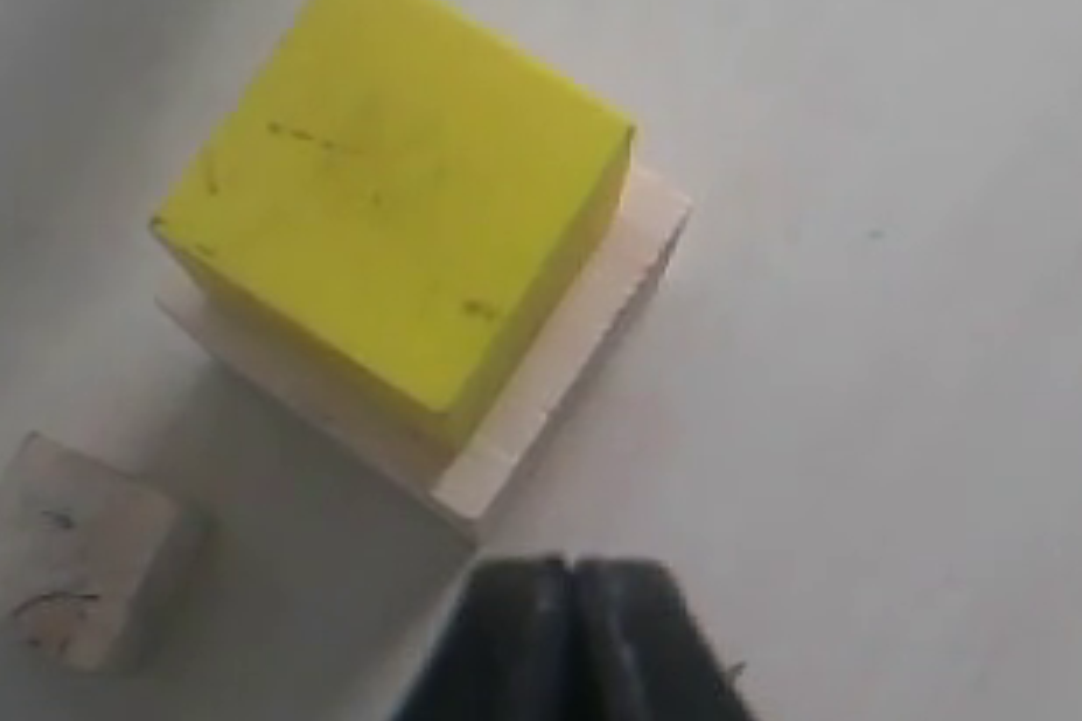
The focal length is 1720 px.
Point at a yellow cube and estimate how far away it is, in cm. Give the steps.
Pixel: (407, 187)
Opposite edges: (302, 341), (502, 41)
Span in pixels = sqrt((502 - 302)**2 + (341 - 41)**2) = 361 px
Actual span ~ 6.0 cm
Distance from the camera = focal length * actual span / span in pixels = 1720 * 6.0 / 361 = 28.6 cm
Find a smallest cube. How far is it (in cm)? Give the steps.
Pixel: (78, 551)
Opposite edges: (31, 643), (121, 473)
Span in pixels = sqrt((121 - 31)**2 + (643 - 473)**2) = 192 px
Actual span ~ 3.9 cm
Distance from the camera = focal length * actual span / span in pixels = 1720 * 3.9 / 192 = 34.9 cm
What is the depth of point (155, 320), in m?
0.42
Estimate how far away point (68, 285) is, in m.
0.42
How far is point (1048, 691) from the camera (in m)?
0.41
